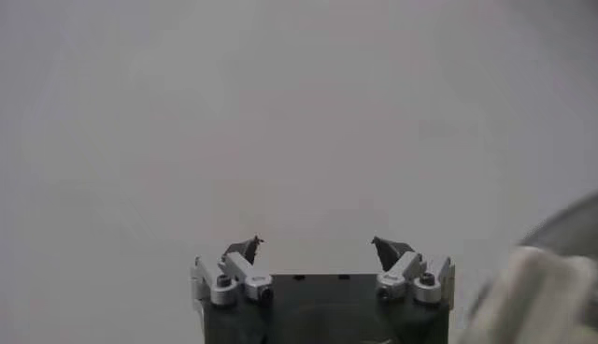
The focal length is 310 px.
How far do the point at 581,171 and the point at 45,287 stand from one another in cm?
98.8

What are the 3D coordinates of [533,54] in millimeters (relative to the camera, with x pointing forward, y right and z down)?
(661, 508, -257)

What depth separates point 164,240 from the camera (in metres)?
0.513

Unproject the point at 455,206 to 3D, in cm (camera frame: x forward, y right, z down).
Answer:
(58.0, 29.4, 6.2)

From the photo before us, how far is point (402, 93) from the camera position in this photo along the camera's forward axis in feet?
2.043

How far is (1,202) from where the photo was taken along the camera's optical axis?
0.513 m

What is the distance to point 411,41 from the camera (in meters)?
0.643

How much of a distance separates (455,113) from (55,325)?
2.646ft

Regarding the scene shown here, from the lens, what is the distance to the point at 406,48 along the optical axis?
63.9 cm

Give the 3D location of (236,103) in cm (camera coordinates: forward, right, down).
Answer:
(59.1, -12.2, -13.4)

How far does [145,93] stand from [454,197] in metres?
0.613

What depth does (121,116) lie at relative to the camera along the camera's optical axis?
0.552 m

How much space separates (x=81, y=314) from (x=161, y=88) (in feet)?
1.321

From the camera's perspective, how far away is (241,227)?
533mm

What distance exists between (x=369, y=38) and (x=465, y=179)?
344mm

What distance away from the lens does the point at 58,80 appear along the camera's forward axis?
55.5 centimetres

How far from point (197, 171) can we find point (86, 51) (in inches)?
12.23

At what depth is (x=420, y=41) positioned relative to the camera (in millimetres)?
645
